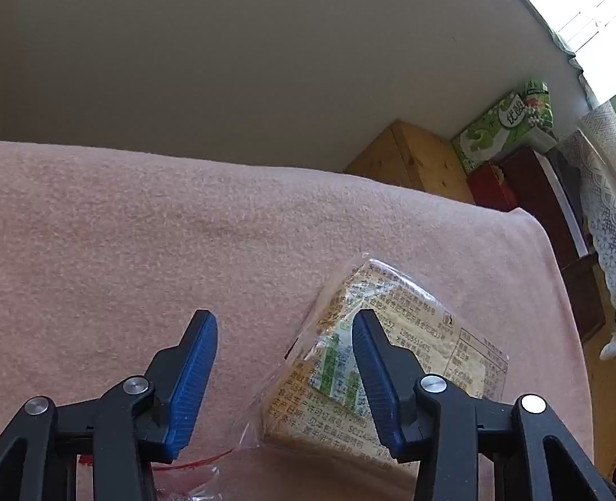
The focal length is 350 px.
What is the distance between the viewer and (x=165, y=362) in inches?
3.39

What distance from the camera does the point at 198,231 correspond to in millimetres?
151

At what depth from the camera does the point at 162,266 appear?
137mm

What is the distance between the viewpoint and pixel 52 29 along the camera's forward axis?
1.093 ft

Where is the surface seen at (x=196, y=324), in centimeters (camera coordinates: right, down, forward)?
(-3.5, 2.4, 10.6)

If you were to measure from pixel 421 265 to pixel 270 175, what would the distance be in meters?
0.111

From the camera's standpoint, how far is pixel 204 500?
0.107 meters

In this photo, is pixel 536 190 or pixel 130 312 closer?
pixel 130 312

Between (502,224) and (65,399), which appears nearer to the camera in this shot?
(65,399)

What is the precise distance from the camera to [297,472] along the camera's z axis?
0.131 meters

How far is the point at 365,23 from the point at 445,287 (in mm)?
481

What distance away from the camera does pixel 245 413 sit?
0.131 m

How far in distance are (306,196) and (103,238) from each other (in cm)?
10.9

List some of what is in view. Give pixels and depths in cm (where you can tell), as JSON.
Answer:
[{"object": "bread", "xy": [451, 350], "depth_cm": 14.7}, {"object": "clear red-edged wrapper", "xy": [186, 493]}, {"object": "blanket", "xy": [67, 260], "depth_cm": 11.6}, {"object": "green carton", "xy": [509, 124], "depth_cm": 71.3}, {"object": "wooden box", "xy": [412, 158], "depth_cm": 72.4}]

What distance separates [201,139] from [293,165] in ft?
0.810

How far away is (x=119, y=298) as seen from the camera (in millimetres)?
123

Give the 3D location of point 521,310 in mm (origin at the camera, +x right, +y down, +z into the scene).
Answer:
(190, 55, 266)

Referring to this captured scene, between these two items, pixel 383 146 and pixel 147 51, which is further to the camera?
pixel 383 146
